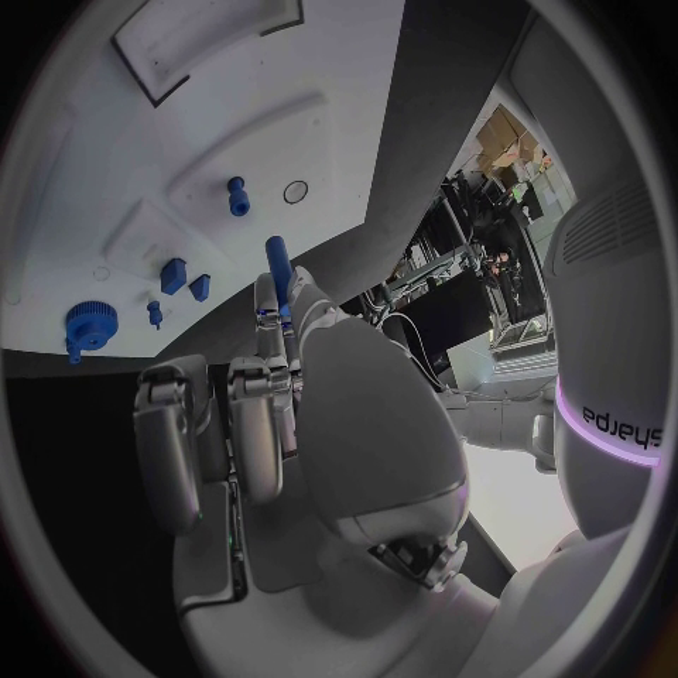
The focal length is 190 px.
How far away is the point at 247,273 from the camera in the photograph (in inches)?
8.51

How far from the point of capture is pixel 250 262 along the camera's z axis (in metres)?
0.198

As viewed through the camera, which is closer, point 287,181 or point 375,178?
point 287,181

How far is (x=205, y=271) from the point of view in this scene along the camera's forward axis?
163 millimetres

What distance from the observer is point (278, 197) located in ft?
0.450

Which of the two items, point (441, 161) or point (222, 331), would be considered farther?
point (222, 331)

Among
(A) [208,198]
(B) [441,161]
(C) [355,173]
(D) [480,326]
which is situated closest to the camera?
(A) [208,198]

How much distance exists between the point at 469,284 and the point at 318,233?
3.924 feet

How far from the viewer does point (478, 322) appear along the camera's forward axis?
1029 millimetres

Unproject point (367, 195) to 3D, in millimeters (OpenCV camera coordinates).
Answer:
(40, -135, 197)

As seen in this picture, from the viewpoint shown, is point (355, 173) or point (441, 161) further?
point (441, 161)

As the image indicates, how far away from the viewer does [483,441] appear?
321mm

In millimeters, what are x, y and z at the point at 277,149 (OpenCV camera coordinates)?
(-38, -101, 99)

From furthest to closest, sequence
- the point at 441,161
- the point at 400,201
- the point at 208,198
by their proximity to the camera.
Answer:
the point at 400,201, the point at 441,161, the point at 208,198

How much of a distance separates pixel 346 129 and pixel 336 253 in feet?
0.635

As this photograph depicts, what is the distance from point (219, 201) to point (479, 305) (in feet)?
4.441

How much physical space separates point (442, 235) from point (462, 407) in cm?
113.0

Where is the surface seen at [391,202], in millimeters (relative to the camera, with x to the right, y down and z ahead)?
(82, -153, 234)

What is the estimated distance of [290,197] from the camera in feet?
0.471

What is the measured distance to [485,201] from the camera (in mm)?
1699

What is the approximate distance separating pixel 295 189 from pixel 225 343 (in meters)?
0.371

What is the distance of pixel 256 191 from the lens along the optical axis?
12.0 centimetres

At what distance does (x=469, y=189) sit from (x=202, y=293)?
2630 mm
